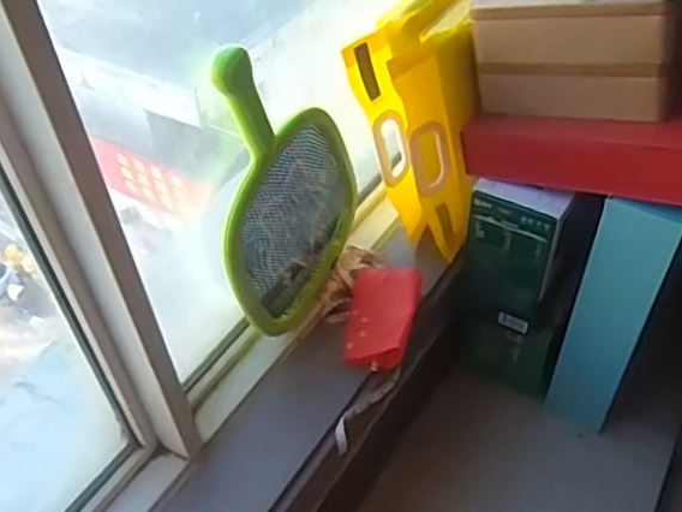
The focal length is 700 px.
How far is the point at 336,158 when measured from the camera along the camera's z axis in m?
0.825

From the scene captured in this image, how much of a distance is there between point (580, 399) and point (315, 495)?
1.380 ft

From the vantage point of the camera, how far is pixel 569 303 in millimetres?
932

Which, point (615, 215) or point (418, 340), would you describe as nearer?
point (615, 215)

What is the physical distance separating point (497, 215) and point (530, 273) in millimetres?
84

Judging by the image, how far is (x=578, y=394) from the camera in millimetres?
975

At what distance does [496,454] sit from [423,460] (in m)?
0.104

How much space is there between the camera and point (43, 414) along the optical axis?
0.793m

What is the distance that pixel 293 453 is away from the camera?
0.739 metres

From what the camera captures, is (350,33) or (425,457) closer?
(350,33)

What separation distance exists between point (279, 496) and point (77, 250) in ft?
1.130

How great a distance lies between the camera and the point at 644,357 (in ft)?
3.375

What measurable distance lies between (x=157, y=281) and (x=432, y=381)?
1.698 ft

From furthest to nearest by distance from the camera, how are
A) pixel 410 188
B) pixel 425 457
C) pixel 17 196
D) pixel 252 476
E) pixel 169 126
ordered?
pixel 425 457 > pixel 410 188 > pixel 252 476 > pixel 169 126 > pixel 17 196

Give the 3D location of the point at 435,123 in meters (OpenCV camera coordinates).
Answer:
(0.113, -0.160, 0.849)

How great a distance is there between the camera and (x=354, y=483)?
965mm

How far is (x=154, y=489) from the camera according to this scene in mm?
708

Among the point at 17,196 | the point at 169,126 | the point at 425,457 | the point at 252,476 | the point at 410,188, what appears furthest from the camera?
the point at 425,457

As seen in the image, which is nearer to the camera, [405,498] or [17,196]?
[17,196]

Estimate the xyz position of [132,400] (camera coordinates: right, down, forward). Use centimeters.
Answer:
(-20.3, 14.1, 66.9)

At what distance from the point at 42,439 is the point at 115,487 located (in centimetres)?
13.0

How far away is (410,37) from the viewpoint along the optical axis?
825 millimetres

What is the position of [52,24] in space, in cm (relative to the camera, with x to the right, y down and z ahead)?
(-18.9, -15.1, 44.6)
